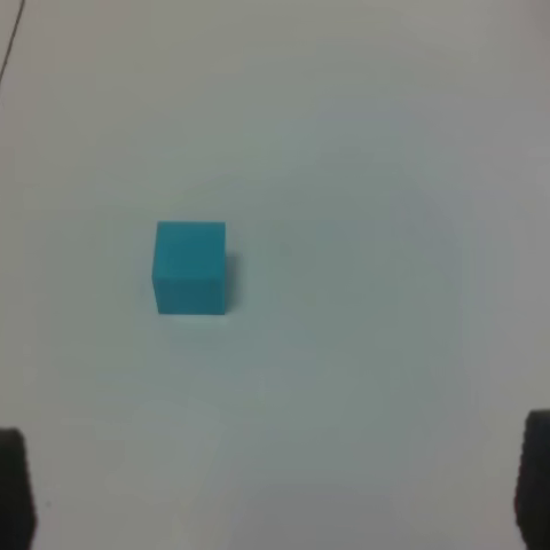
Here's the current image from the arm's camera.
How wide is the blue cube @ (x=191, y=267) from the gripper's point of view? A rough figure will do.
38 mm.

From this vantage point, how far off is the blue cube @ (x=191, y=267)? A rough figure will do.
358 mm.

